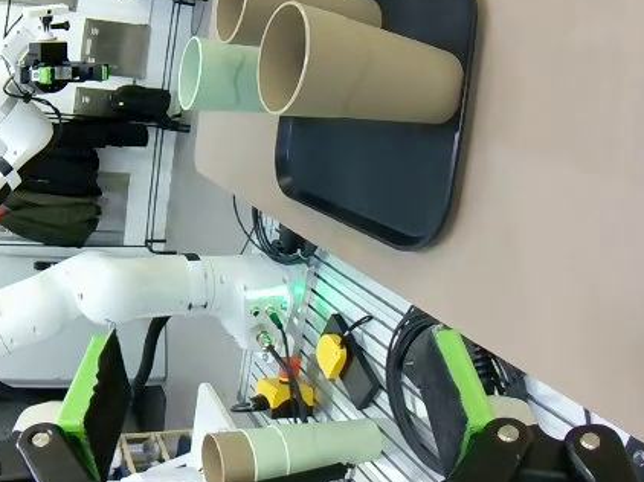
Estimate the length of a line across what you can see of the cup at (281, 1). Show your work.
True size ≈ 16.2 cm
Opposite edges: (217, 1), (373, 1)
Apparent size = 373 - 217 = 156 px
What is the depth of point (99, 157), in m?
4.18
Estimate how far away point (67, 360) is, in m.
4.12
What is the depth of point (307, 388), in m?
0.92
